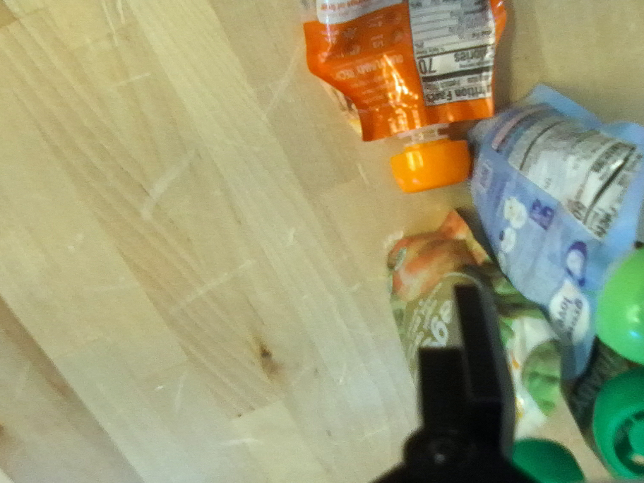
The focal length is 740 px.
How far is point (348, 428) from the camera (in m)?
0.383
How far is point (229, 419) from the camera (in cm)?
37.1
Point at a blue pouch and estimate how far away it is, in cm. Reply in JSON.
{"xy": [561, 164], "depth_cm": 24.1}
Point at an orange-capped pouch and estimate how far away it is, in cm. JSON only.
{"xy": [410, 13], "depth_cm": 28.8}
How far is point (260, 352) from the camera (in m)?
0.356
